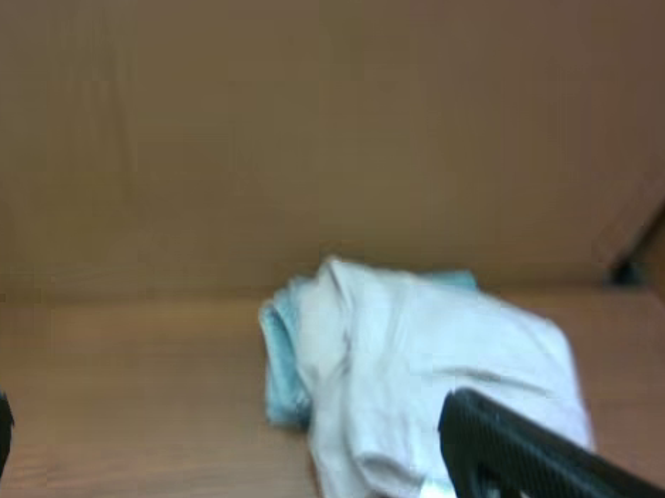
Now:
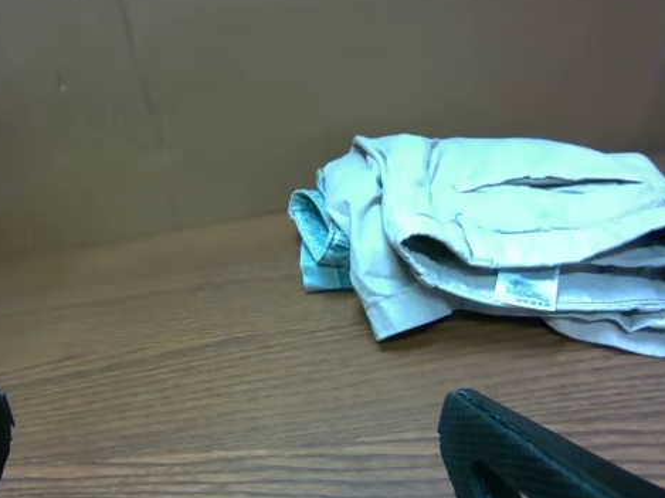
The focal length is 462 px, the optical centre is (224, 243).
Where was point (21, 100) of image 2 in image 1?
[1, 178]
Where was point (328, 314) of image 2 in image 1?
[285, 457]
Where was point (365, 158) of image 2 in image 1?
[337, 293]
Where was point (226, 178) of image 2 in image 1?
[203, 263]
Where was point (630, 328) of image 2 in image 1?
out of view
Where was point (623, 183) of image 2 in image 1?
[537, 393]
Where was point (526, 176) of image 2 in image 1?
[468, 366]
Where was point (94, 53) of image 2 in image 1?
[83, 150]
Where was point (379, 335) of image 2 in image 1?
[325, 497]
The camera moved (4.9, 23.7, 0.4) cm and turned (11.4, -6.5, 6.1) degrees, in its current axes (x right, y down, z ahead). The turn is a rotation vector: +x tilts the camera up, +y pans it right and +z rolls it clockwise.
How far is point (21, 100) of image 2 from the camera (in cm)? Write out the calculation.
Match in image 1: (1, 178)
Lens distortion: small
With the camera's turn undone = (1, 178) rotated by (-11.4, 6.5, -6.1) degrees = (63, 291)
Disparity in y = 291 - 100 = 191 px
Pixels from centre = 291 - 243 = 48 px
Depth = (focal length × move down - pixels from centre × move ahead) / disparity = (462 × 23.7 - 48 × 0.4) / 191 = (10949.4 - 19.2) / 191 = 10930.2 / 191 = 57.2 cm
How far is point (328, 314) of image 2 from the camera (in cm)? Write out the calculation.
Match in image 1: (285, 457)
Lens distortion: small
With the camera's turn undone = (285, 457) rotated by (-11.4, 6.5, -6.1) degrees = (382, 577)
Disparity in y = 577 - 314 = 263 px
Pixels from centre = 577 - 243 = 334 px
Depth = (focal length × move down - pixels from centre × move ahead) / disparity = (462 × 23.7 - 334 × 0.4) / 263 = (10949.4 - 133.6) / 263 = 10815.8 / 263 = 41.1 cm
